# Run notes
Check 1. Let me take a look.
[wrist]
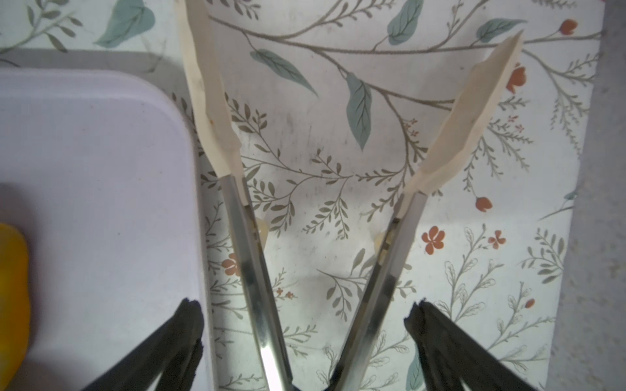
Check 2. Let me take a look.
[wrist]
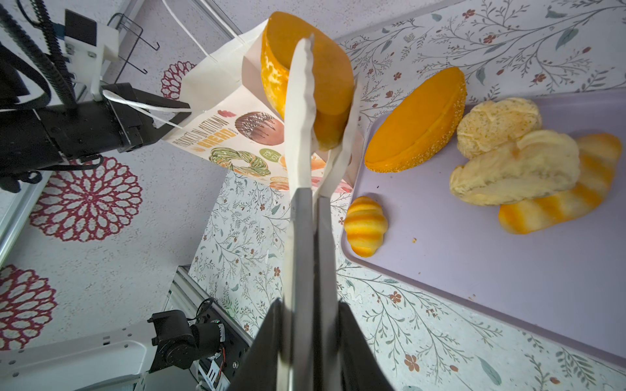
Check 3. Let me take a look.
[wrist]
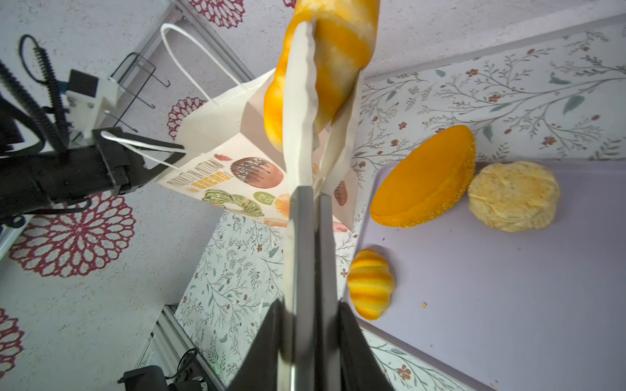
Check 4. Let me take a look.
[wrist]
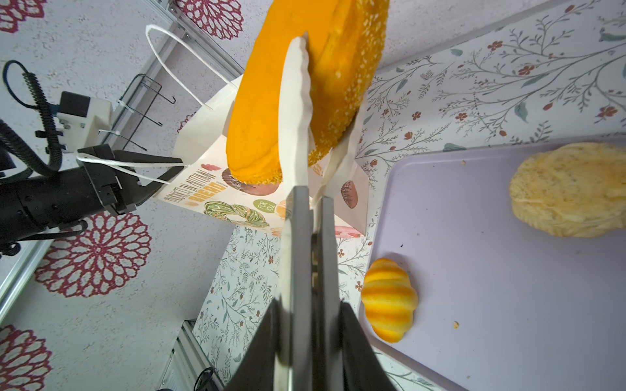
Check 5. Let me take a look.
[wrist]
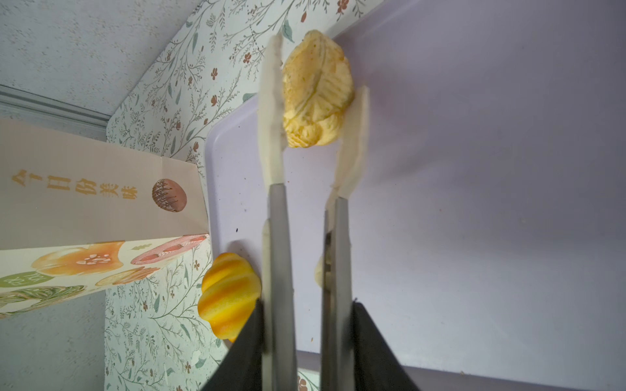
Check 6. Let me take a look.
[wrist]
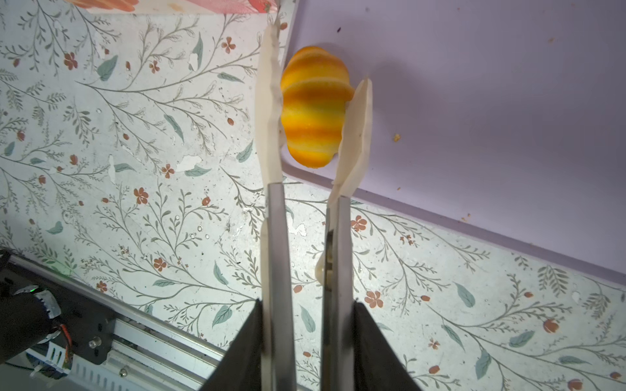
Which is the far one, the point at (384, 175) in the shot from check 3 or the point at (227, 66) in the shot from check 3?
the point at (227, 66) in the shot from check 3
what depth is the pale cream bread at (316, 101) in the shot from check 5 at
15.7 cm
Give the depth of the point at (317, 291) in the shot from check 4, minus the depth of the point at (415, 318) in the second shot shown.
-22.3 cm
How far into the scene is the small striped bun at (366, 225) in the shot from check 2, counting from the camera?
33.3 cm
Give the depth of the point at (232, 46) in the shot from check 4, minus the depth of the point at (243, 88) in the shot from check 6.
44.2 cm
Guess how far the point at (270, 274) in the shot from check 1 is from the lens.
13.6 cm
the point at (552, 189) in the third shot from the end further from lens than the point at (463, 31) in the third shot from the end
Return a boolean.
false
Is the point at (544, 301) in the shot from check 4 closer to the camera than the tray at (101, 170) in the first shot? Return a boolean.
false
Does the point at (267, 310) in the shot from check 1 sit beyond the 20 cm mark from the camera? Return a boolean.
false
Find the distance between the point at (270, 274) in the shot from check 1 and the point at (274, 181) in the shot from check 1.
5.5 cm
